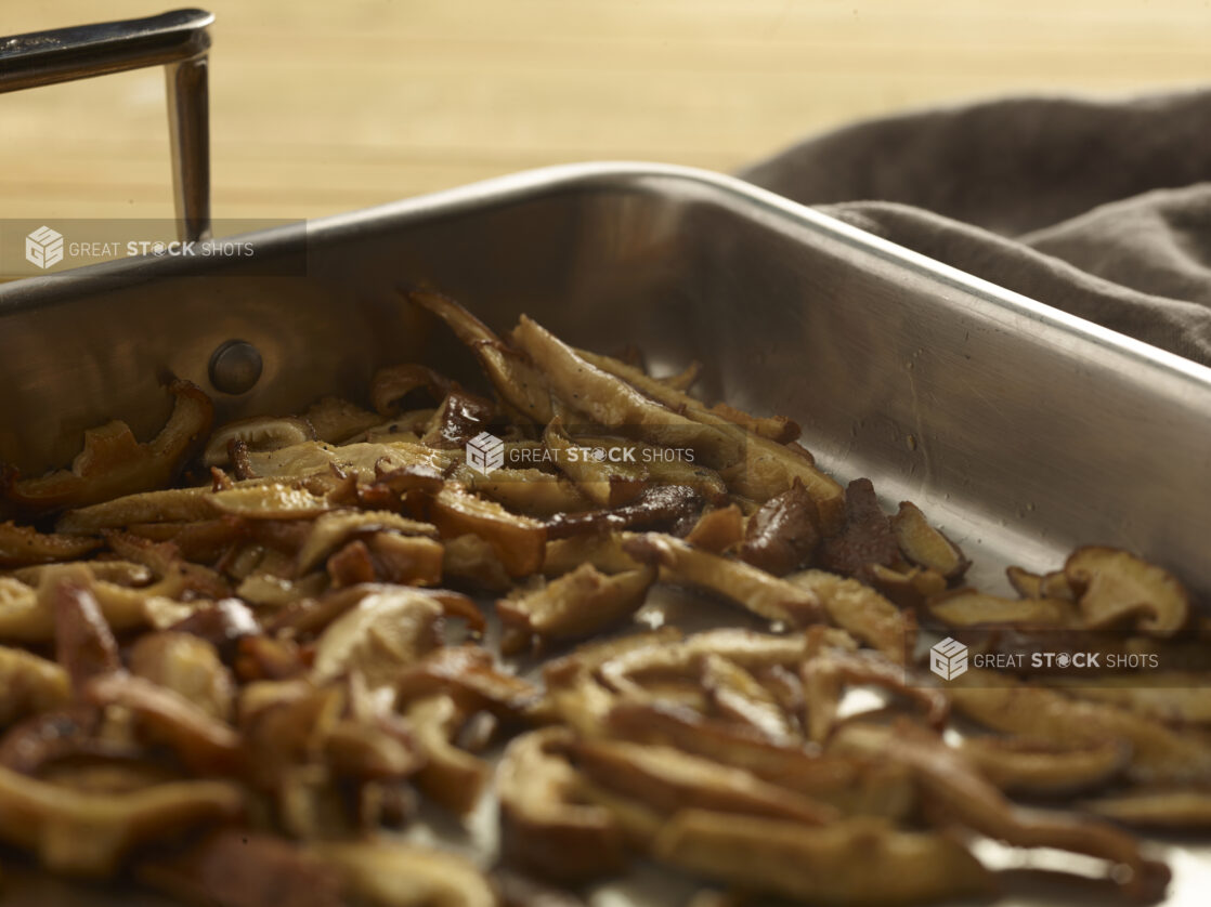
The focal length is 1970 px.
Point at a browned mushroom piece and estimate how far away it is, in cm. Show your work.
Location: (690, 781)
Edge pixels: (574, 754), (835, 815)
Size in the image = sqrt((835 - 574)^2 + (815 - 754)^2) = 268 px
Real size: about 5.0 cm
Distance = focal length * real size / size in the image = 1970 * 5.0 / 268 = 36.8 cm
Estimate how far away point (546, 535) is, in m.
0.470
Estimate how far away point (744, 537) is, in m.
0.481
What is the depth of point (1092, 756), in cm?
39.2
